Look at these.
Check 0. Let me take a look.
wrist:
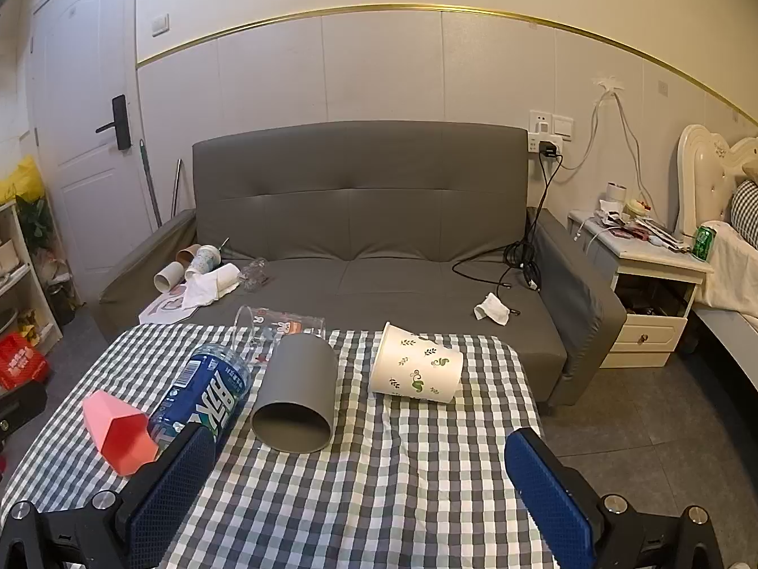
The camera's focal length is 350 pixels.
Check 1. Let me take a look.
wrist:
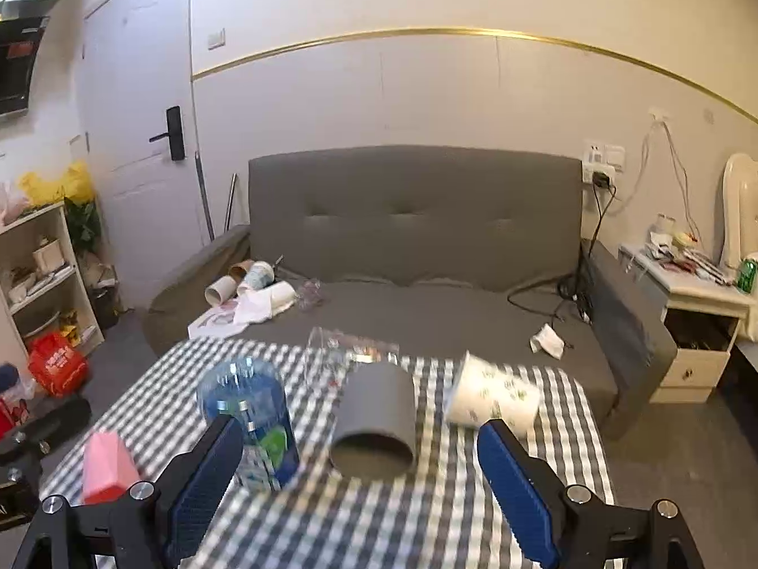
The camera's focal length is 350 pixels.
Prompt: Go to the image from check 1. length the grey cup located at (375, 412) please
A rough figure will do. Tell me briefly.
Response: 110 mm end to end.

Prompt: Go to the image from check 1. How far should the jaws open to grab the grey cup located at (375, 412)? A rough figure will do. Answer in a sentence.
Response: It's about 67 mm across.

